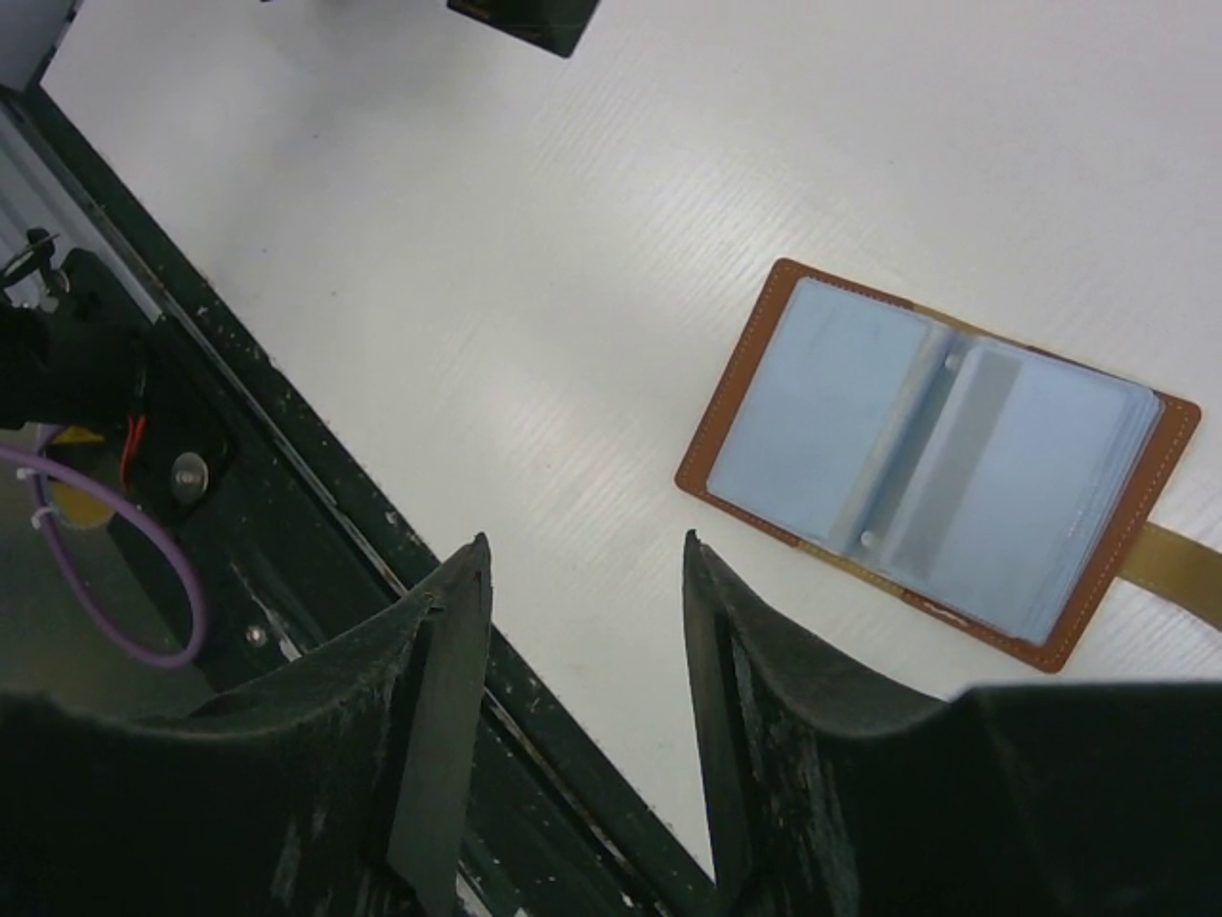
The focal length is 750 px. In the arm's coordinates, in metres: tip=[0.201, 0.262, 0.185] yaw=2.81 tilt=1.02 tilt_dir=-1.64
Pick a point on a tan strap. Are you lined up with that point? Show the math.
Tan strap: pixel (1169, 564)
Spot straight below the gripper: (762, 547)
Gap right in the picture: about 0.140 m
Gap up in the picture: about -0.006 m
Picture right, in the arm's axes = (cos(yaw), sin(yaw)) = (cos(2.81), sin(2.81)) = (-0.946, 0.326)
Picture up, in the arm's axes = (-sin(yaw), cos(yaw)) = (-0.326, -0.946)
Move = gap right * picture right + gap up * picture up = 0.140 * (-0.946, 0.326) + (-0.006) * (-0.326, -0.946) = (-0.130, 0.051) m
Goal = tip + move = (0.201, 0.262) + (-0.130, 0.051) = (0.071, 0.313) m
Distance to move = sqrt((-0.130)^2 + 0.051^2) = 0.140 m
Lined up (within 0.02 m)? 0.140 >= 0.02, so no
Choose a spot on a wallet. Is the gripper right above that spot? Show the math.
Wallet: pixel (969, 469)
Spot straight below the gripper: (762, 547)
Gap right in the picture: about 0.078 m
Gap up in the picture: about 0.028 m
Picture right, in the arm's axes = (cos(yaw), sin(yaw)) = (cos(2.81), sin(2.81)) = (-0.946, 0.326)
Picture up, in the arm's axes = (-sin(yaw), cos(yaw)) = (-0.326, -0.946)
Move = gap right * picture right + gap up * picture up = 0.078 * (-0.946, 0.326) + 0.028 * (-0.326, -0.946) = (-0.083, -0.001) m
Goal = tip + move = (0.201, 0.262) + (-0.083, -0.001) = (0.118, 0.261) m
Distance to move = sqrt((-0.083)^2 + (-0.001)^2) = 0.083 m
Lined up (within 0.02 m)? 0.083 >= 0.02, so no
